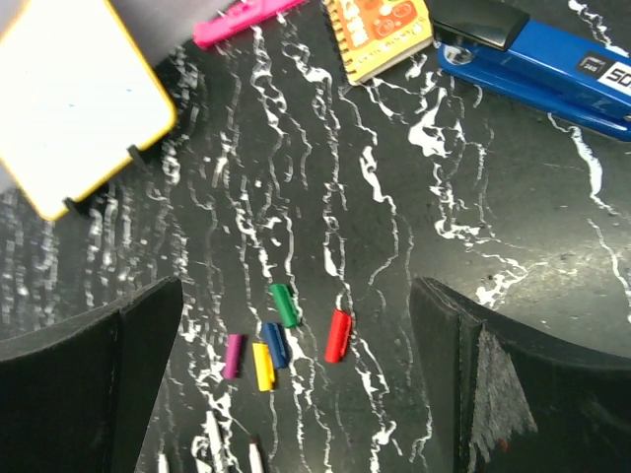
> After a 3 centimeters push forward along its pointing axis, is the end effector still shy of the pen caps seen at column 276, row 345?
Yes
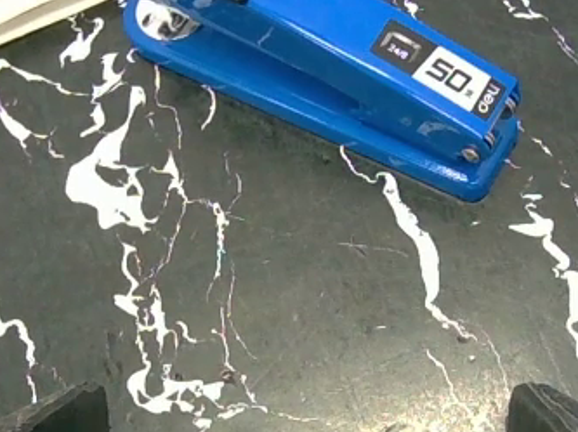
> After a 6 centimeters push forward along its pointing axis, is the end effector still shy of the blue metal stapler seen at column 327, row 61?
Yes
